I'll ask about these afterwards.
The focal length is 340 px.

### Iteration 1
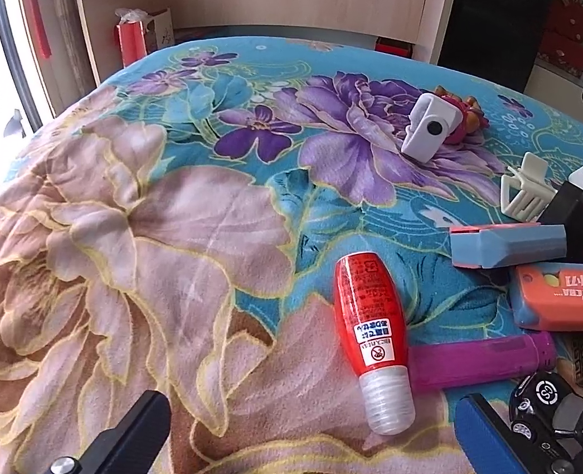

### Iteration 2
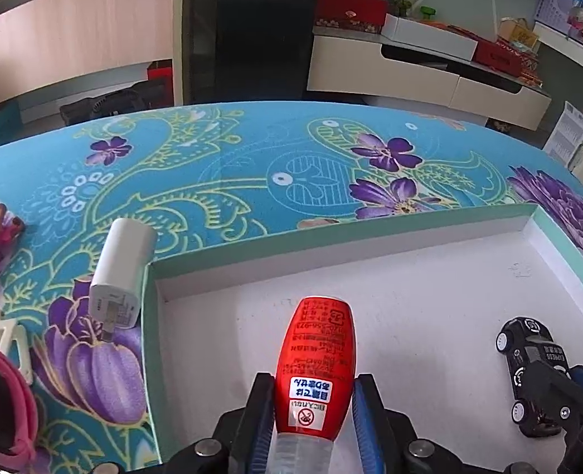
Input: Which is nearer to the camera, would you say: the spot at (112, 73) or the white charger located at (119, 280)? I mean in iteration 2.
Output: white charger located at (119, 280)
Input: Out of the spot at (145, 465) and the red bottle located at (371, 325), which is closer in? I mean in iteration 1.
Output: spot at (145, 465)
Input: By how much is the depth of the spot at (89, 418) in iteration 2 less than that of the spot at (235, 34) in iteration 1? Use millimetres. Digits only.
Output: 1380
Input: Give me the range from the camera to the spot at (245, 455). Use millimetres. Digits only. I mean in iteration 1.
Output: 109
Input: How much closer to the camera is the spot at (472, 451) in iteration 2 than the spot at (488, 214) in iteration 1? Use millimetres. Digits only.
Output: 78
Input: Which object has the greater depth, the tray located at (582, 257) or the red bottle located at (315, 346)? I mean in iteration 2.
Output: tray
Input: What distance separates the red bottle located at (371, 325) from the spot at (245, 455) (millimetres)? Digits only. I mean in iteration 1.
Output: 71
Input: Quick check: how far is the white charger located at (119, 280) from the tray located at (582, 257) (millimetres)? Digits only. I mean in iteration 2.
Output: 309
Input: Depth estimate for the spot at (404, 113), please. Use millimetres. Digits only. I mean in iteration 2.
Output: 368
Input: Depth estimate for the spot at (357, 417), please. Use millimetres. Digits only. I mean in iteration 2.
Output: 96
